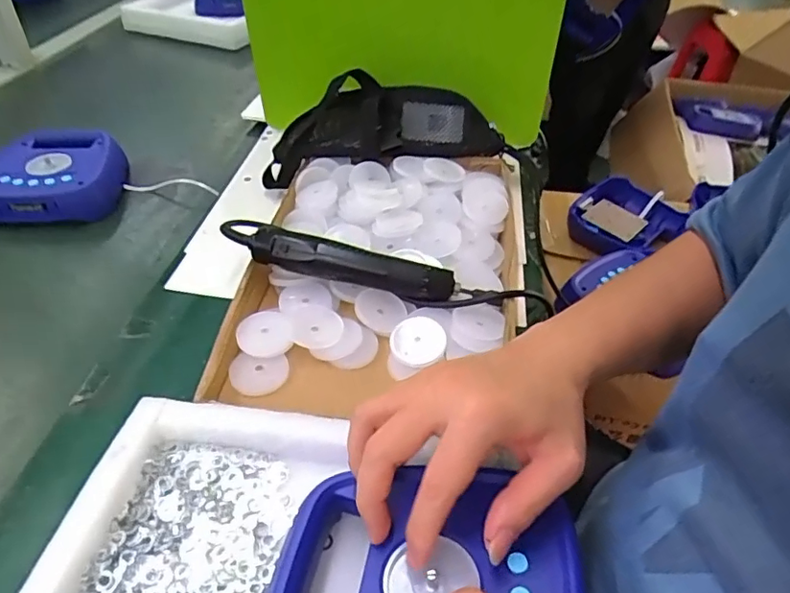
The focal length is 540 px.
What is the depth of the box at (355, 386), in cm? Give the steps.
Opposite edges: (204, 372), (527, 318)
Real span ≈ 34.5 cm
Span in pixels = √((527 - 204)² + (372 - 318)²) = 327 px
Distance from the camera = focal length · real span / span in pixels = 540 · 34.5 / 327 = 57.0 cm
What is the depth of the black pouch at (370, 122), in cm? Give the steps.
Opposite edges: (262, 175), (503, 137)
Real span ≈ 31.2 cm
Span in pixels = √((503 - 262)² + (175 - 137)²) = 244 px
Distance from the camera = focal length · real span / span in pixels = 540 · 31.2 / 244 = 69.0 cm
